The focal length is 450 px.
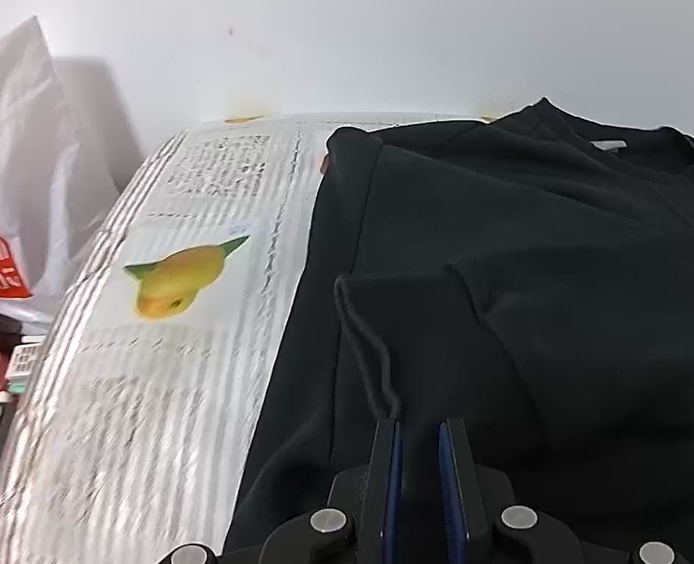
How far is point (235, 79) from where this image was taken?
0.393m

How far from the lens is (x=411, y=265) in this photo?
234 millimetres

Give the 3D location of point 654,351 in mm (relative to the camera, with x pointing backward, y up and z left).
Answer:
(-173, -31, -142)

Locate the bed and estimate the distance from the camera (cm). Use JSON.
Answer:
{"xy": [145, 432], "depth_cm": 18.5}

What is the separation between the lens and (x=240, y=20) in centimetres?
35.4

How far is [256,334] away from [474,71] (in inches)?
12.29

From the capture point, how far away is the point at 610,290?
205mm

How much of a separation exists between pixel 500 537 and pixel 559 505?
3.65 inches

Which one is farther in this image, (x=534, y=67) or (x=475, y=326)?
(x=534, y=67)

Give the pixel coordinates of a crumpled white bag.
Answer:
(6, 161)

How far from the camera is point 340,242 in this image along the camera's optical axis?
0.838ft

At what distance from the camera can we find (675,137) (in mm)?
350

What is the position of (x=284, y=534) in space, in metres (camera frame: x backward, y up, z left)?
(-0.071, -0.044, 0.013)

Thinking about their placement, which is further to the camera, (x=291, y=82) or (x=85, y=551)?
(x=291, y=82)

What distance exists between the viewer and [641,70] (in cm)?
34.3

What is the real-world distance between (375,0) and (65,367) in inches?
14.14

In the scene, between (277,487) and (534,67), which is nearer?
(277,487)

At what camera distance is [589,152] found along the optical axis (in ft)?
1.097

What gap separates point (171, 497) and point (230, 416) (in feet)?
0.152
